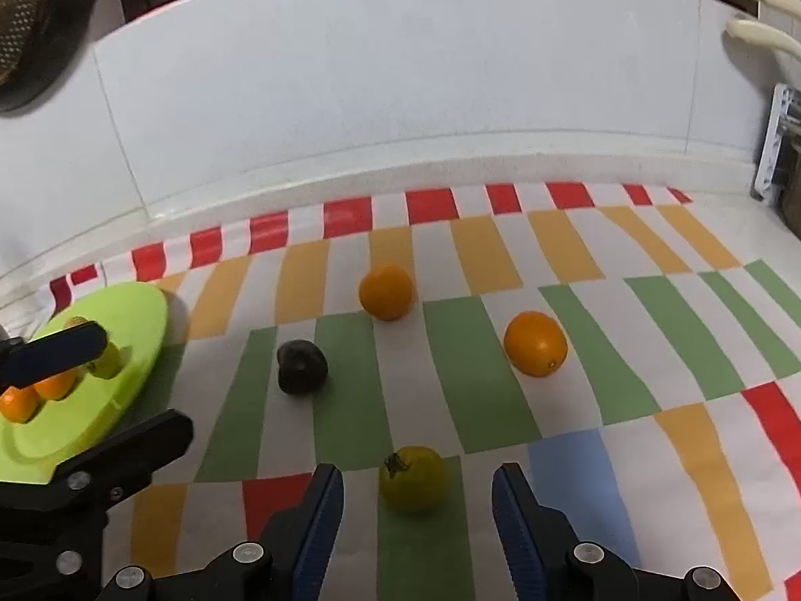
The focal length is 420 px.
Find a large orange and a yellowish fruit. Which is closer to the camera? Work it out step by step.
Large orange: at (537, 347), depth ~ 20.1 cm
Yellowish fruit: at (412, 477), depth ~ 15.4 cm
Depths: 15.4 < 20.1
Closer to the camera: yellowish fruit
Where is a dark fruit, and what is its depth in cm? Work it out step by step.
Location: (301, 362)
Edge pixels: (301, 339), (304, 395)
Span in pixels = sqrt((304 - 301)**2 + (395 - 339)**2) = 56 px
Real span ~ 2.9 cm
Depth = focal length * real span / span in pixels = 420 * 2.9 / 56 = 21.8 cm
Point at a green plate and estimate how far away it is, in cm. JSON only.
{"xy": [132, 310], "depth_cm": 28.0}
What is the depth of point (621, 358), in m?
0.218
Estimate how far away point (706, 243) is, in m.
0.295
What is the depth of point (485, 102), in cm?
31.7
